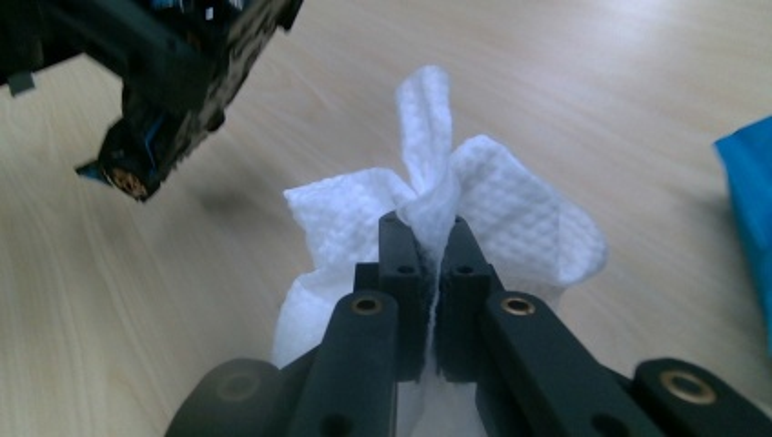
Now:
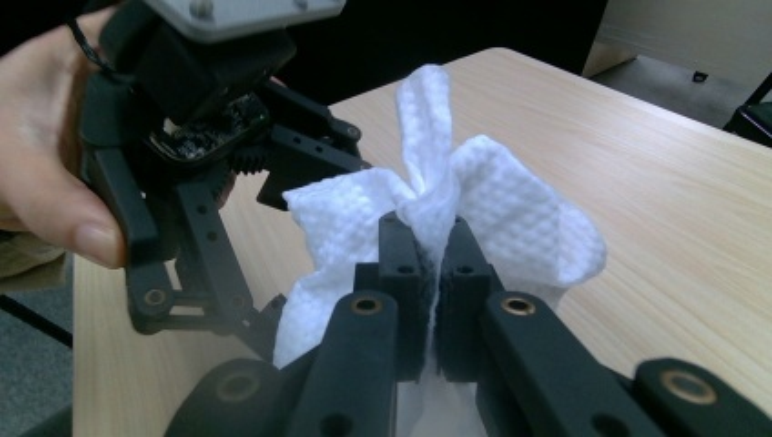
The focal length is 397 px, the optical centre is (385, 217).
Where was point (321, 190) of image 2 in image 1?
moved
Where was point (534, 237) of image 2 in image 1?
moved
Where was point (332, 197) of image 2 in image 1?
moved
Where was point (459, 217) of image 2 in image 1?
moved
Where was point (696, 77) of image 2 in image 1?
out of view
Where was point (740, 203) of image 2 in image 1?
[640, 21]
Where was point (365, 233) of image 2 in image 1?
moved
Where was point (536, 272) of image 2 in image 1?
moved
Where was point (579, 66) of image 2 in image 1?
out of view
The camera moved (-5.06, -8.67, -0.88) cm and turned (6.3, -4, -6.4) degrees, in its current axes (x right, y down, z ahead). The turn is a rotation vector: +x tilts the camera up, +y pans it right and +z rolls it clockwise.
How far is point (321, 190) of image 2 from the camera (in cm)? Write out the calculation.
Match in image 1: it moved, so can't triangulate
Depth by eye ≈ 11.3 cm
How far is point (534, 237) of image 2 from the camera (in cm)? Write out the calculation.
Match in image 1: it moved, so can't triangulate
Depth by eye ≈ 9.6 cm
